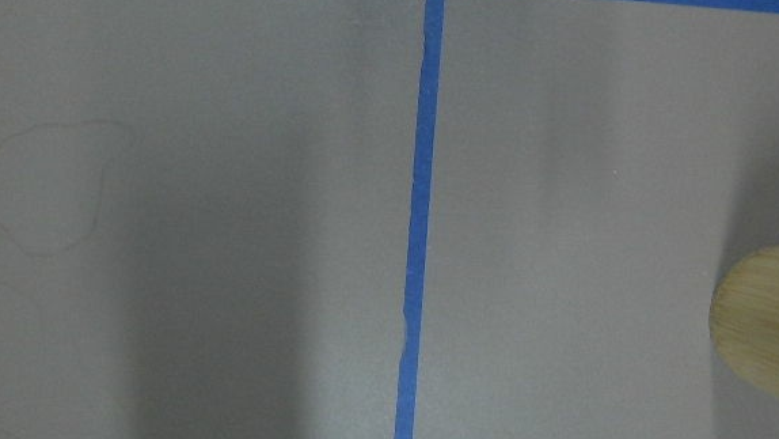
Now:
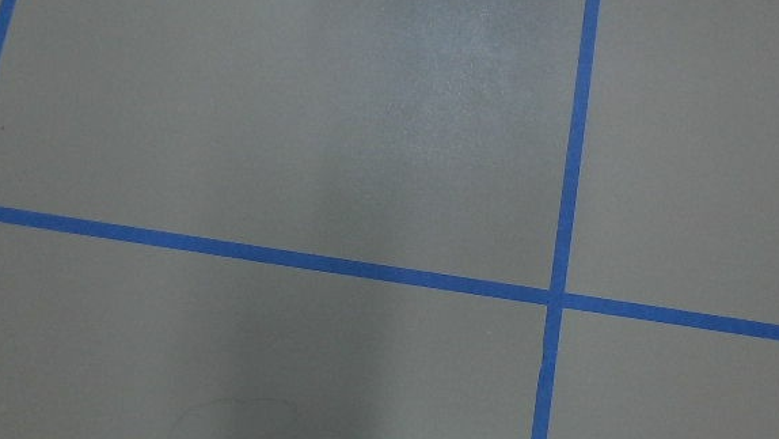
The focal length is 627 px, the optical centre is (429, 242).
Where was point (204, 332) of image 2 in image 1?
[9, 46]
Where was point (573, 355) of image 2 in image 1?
[461, 43]
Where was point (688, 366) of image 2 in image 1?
[599, 46]
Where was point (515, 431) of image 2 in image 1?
[396, 137]
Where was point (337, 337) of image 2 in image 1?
[172, 41]
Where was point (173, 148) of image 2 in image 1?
out of view
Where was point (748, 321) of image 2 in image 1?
out of view
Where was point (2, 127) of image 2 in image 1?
out of view
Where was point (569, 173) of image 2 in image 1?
out of view
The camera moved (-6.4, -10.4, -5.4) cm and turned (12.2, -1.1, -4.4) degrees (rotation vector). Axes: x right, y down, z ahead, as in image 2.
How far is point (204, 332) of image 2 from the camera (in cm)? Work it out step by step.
Match in image 1: (9, 46)
Lens distortion: small
With the camera's turn undone = (9, 46) rotated by (-12.2, 1.1, 4.4) degrees = (55, 158)
Shift in y = 158 - 332 = -174 px
Pixels from centre = 158 - 242 = -84 px
Depth = (focal length * move down - pixels from centre * move ahead) / shift = (627 * (-10.4) - (-84) * (-5.4)) / (-174) = (-6520.8 - 453.6) / (-174) = -6974.4 / (-174) = 40.1 cm
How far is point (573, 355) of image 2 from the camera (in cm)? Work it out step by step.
Match in image 1: (461, 43)
Lens distortion: small
With the camera's turn undone = (461, 43) rotated by (-12.2, 1.1, 4.4) degrees = (481, 186)
Shift in y = 186 - 355 = -169 px
Pixels from centre = 186 - 242 = -56 px
Depth = (focal length * move down - pixels from centre * move ahead) / shift = (627 * (-10.4) - (-56) * (-5.4)) / (-169) = (-6520.8 - 302.4) / (-169) = -6823.2 / (-169) = 40.4 cm
